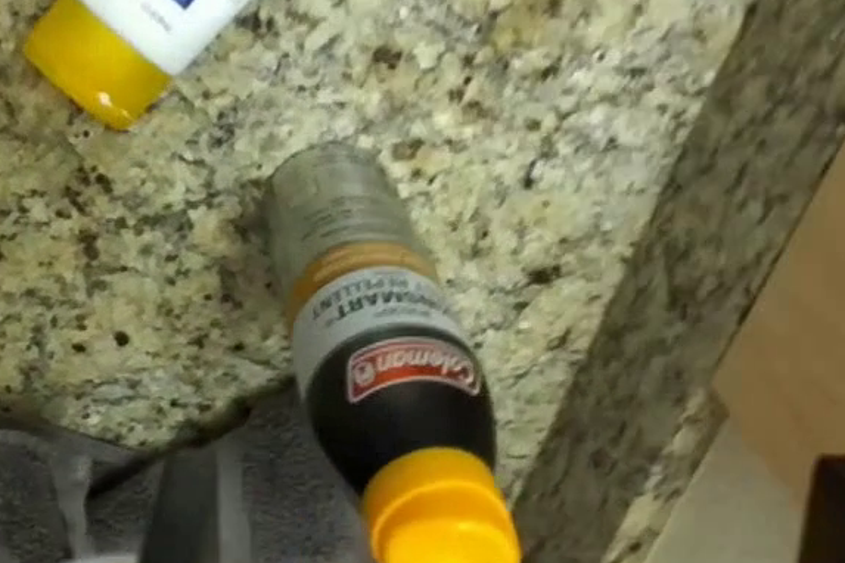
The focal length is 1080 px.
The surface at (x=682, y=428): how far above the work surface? 0.07 meters
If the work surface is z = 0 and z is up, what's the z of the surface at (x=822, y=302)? 0.11 meters
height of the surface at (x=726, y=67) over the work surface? 0.00 meters
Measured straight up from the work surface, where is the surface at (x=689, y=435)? 0.07 meters
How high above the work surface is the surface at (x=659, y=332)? 0.04 meters
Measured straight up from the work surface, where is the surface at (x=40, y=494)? 0.06 meters
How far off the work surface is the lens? 0.36 meters
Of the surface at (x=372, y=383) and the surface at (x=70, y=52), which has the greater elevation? the surface at (x=372, y=383)
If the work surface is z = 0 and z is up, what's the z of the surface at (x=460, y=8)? 0.00 meters
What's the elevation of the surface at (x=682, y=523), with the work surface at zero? 0.08 meters
